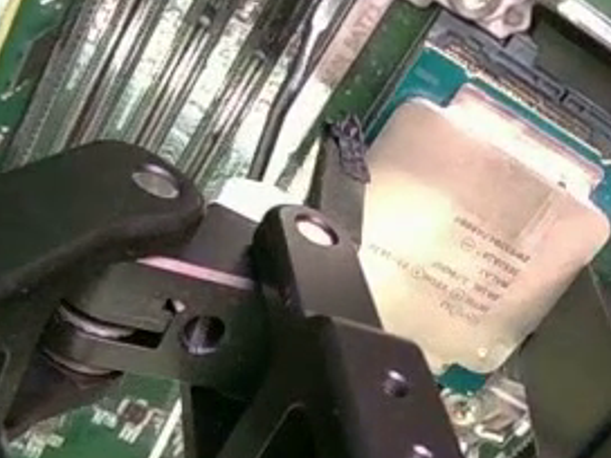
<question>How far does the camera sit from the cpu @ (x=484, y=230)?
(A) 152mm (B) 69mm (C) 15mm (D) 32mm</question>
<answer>A</answer>
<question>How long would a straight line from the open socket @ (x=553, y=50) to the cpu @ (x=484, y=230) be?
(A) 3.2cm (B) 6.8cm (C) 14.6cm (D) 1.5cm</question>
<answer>A</answer>
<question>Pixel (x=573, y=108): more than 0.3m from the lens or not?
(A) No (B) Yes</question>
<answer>A</answer>
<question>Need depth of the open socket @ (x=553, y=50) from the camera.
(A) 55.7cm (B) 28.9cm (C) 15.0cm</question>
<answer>C</answer>
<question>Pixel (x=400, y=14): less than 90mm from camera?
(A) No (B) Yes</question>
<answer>A</answer>
